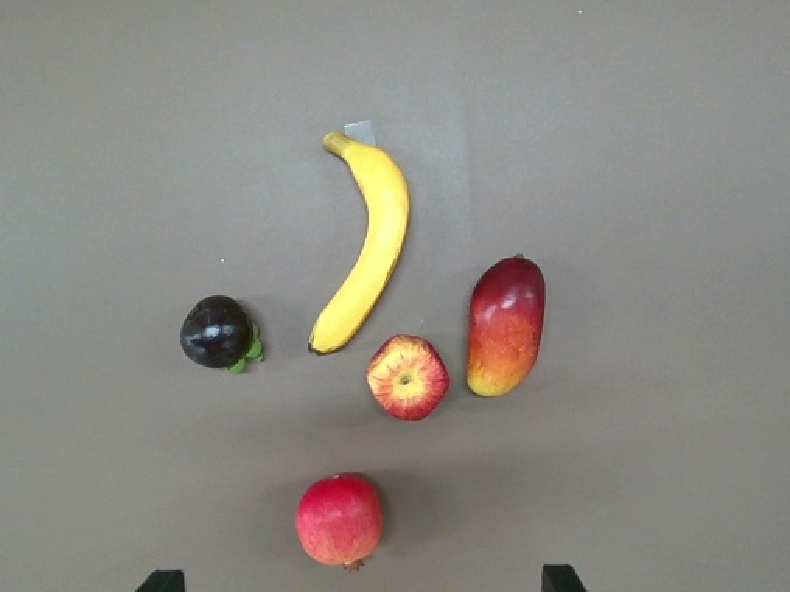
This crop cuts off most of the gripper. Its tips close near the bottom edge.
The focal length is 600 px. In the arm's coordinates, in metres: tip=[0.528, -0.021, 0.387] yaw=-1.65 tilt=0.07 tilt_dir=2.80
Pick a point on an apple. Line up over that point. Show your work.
Apple: at (408, 378)
Spot straight below the gripper: (401, 365)
Offset right in the image ≈ 0.006 m
Offset up in the image ≈ -0.011 m
Image right, in the arm's axes = (cos(yaw), sin(yaw)) = (cos(-1.65), sin(-1.65)) = (-0.079, -0.997)
Image up, in the arm's axes = (-sin(yaw), cos(yaw)) = (0.997, -0.079)
Move = offset right × image right + offset up × image up = 0.006 × (-0.079, -0.997) + (-0.011) × (0.997, -0.079) = (-0.011, -0.005) m
New position = tip + move = (0.528, -0.021) + (-0.011, -0.005) = (0.517, -0.026) m
Length of the move = √((-0.011)² + (-0.005)²) = 0.012 m
Lined up before the move (within 0.02 m)? 0.012 < 0.02, so yes
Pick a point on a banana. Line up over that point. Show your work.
Banana: at (367, 246)
Spot straight below the gripper: (401, 365)
Offset right in the image ≈ -0.027 m
Offset up in the image ≈ 0.097 m
Image right, in the arm's axes = (cos(yaw), sin(yaw)) = (cos(-1.65), sin(-1.65)) = (-0.079, -0.997)
Image up, in the arm's axes = (-sin(yaw), cos(yaw)) = (0.997, -0.079)
Move = offset right × image right + offset up × image up = -0.027 × (-0.079, -0.997) + 0.097 × (0.997, -0.079) = (0.099, 0.019) m
New position = tip + move = (0.528, -0.021) + (0.099, 0.019) = (0.627, -0.002) m
Length of the move = √(0.099² + 0.019²) = 0.101 m
Lined up before the move (within 0.02 m)? 0.101 ≥ 0.02, so no
